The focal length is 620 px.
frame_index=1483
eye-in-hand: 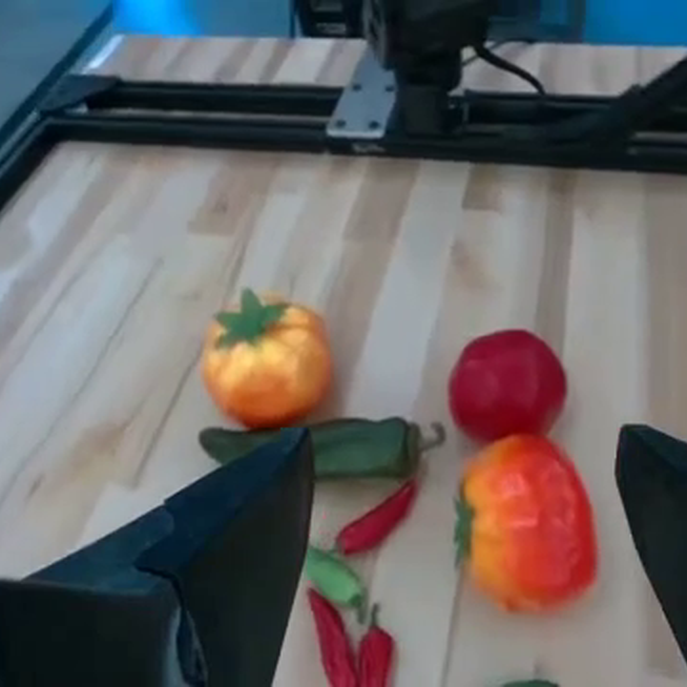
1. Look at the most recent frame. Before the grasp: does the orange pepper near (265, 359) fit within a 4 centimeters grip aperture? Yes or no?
No
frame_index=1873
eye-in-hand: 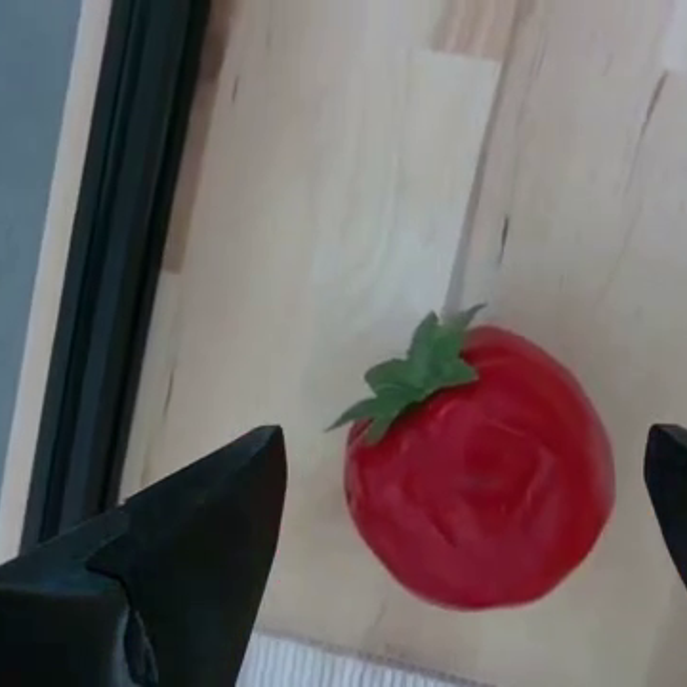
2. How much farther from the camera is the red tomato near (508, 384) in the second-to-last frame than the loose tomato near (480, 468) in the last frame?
20.0 centimeters
